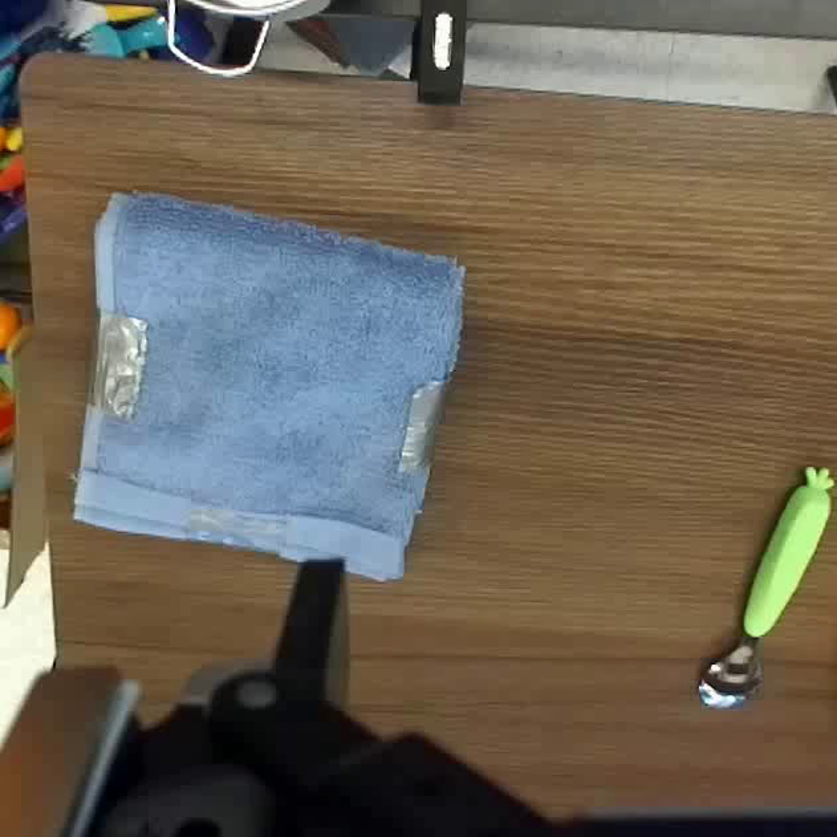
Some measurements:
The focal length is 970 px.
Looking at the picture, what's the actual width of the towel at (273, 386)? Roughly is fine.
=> about 171 mm
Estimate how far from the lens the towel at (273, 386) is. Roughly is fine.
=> about 480 mm
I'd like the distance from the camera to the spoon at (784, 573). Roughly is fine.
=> about 511 mm
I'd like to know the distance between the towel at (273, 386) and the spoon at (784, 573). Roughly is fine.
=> about 281 mm
